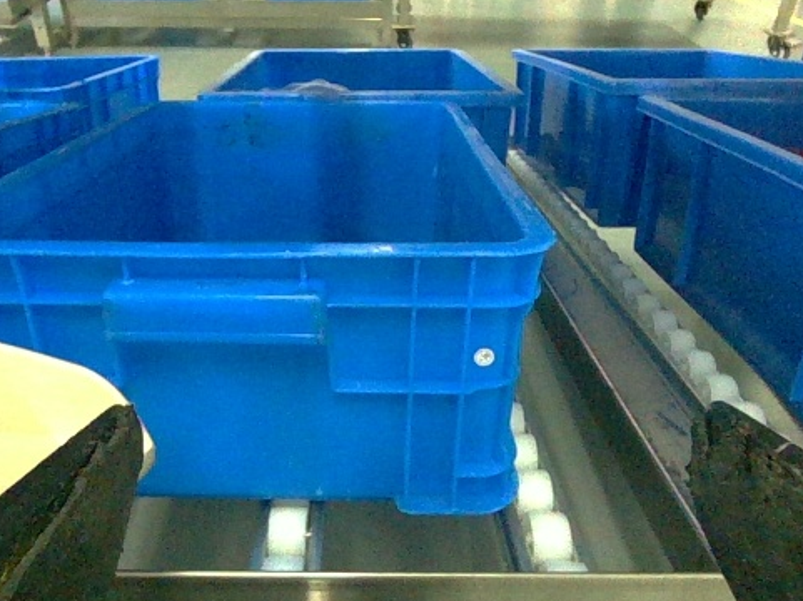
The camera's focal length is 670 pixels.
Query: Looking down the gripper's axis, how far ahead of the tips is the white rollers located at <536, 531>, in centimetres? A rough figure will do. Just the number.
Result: 18
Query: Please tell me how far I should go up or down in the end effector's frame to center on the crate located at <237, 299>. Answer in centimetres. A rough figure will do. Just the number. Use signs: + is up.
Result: -9
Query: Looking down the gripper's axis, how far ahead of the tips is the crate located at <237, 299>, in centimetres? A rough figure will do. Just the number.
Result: 18
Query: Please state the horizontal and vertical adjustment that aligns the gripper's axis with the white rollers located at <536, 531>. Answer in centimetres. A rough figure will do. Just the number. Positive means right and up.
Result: [9, -24]
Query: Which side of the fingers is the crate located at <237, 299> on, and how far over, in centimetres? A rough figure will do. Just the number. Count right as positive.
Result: -6
